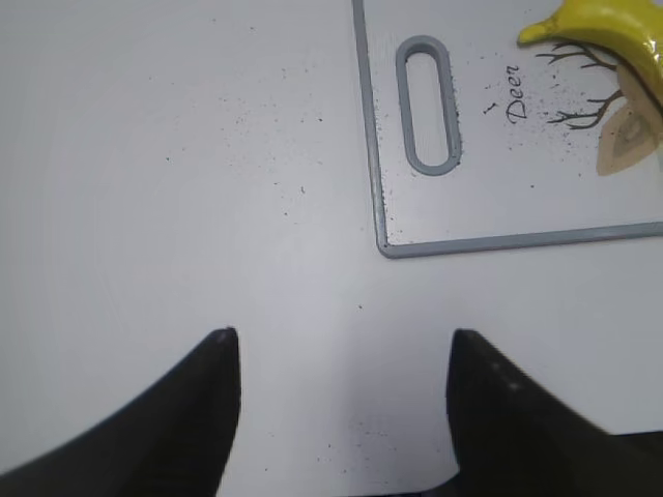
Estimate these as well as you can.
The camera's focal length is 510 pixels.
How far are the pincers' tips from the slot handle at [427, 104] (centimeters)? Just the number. 29.9
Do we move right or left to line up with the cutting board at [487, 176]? right
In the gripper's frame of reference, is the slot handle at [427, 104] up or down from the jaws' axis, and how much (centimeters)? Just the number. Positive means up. 3.0
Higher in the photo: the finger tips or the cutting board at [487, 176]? the cutting board at [487, 176]
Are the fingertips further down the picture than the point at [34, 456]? no
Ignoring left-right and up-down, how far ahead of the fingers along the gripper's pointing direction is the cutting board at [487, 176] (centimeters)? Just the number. 25.6
